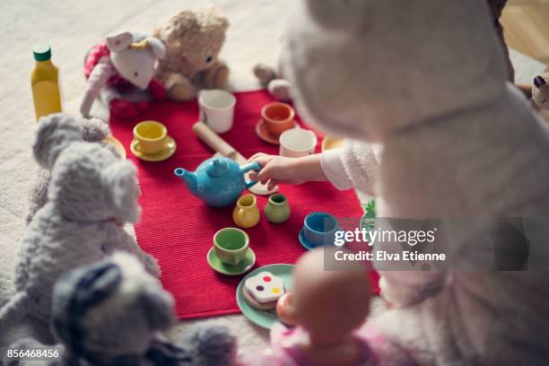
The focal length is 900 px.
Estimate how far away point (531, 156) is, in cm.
109.7
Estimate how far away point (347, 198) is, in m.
1.50
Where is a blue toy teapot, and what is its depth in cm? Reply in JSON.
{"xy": [218, 180], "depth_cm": 142.0}
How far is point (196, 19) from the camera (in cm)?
164.2
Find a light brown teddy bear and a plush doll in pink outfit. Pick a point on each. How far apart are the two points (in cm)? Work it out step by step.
Light brown teddy bear: pixel (193, 53), depth ≈ 165.2 cm
Plush doll in pink outfit: pixel (123, 73), depth ≈ 161.7 cm
Gap in the image plane ≈ 12.9 cm
Depth gap = 165.2 - 161.7 = 3.5 cm
Distance = √(gap in the image plane² + depth gap²) = √(12.9² + 3.5²) = 13.4 cm
